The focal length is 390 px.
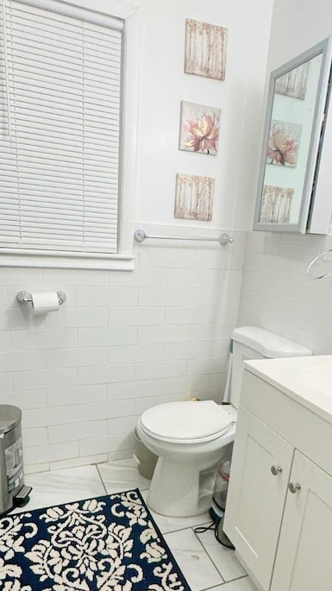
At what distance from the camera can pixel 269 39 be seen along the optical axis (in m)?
2.10

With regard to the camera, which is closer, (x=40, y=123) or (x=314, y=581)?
(x=314, y=581)

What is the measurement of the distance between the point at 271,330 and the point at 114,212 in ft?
3.19

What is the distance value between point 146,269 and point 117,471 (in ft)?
3.64

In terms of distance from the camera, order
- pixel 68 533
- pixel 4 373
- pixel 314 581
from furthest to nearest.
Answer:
pixel 4 373 > pixel 68 533 > pixel 314 581

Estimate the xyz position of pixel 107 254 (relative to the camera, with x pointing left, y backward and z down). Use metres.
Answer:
(0.28, -1.96, -0.18)

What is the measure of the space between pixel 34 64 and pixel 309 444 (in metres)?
1.81

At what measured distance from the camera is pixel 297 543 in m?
1.06

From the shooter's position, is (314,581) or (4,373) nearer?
(314,581)

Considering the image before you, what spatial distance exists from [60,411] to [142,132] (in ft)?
4.72

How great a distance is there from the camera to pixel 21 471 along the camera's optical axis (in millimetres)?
1812

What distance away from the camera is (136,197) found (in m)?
1.99

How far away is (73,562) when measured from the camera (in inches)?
56.6

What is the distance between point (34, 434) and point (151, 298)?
0.93 meters

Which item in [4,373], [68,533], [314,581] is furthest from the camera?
[4,373]

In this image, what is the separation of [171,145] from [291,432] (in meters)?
1.48

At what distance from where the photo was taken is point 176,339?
2.17m

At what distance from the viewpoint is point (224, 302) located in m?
2.24

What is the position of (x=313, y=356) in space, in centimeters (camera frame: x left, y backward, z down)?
(-58, -148, 25)

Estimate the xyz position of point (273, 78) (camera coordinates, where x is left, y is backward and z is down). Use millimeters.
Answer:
(-487, -1873, -946)

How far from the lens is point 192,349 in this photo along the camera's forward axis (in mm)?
2217

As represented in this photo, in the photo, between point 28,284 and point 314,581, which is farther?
point 28,284

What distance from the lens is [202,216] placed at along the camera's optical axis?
6.90 ft
